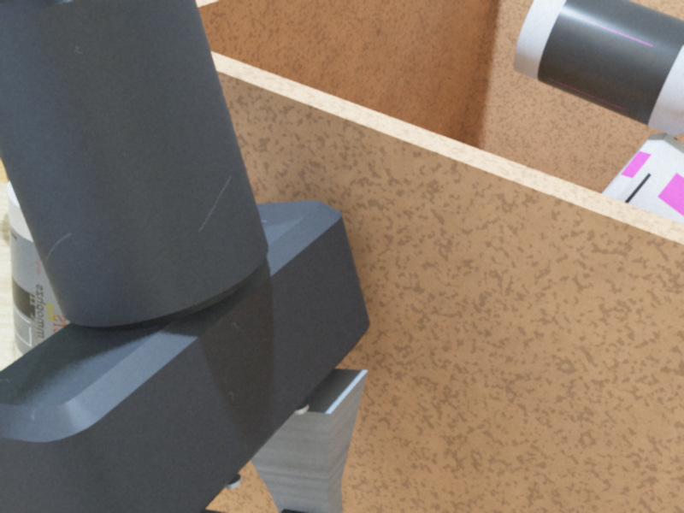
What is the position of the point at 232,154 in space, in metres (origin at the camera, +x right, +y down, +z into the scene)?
(-0.026, -0.025, 0.224)

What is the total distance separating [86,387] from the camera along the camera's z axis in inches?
7.76

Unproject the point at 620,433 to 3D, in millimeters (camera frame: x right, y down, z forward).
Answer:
(83, 53, 278)

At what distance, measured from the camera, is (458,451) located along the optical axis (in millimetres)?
312

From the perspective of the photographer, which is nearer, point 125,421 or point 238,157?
point 125,421

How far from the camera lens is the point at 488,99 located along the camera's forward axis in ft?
2.220

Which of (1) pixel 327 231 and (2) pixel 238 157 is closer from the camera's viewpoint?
(2) pixel 238 157

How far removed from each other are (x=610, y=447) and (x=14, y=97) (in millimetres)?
196

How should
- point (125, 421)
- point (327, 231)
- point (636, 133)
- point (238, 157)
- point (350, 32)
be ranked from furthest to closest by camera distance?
1. point (636, 133)
2. point (350, 32)
3. point (327, 231)
4. point (238, 157)
5. point (125, 421)

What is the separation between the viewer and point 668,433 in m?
0.270

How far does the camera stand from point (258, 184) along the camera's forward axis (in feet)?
1.007

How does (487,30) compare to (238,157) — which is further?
(487,30)

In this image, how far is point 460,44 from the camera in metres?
0.623

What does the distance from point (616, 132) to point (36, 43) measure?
0.515 metres

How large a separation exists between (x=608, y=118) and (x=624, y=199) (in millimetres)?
161

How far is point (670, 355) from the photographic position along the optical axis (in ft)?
0.850

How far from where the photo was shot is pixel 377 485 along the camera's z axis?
0.338 meters

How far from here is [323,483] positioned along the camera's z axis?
0.282 meters

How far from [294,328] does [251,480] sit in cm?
13.9

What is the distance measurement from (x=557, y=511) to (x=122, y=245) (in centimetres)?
17.4

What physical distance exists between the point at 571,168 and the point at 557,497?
405mm

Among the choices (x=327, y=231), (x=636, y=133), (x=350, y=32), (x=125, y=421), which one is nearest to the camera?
(x=125, y=421)

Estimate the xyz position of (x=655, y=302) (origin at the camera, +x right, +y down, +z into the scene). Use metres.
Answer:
(0.086, 0.013, 0.255)
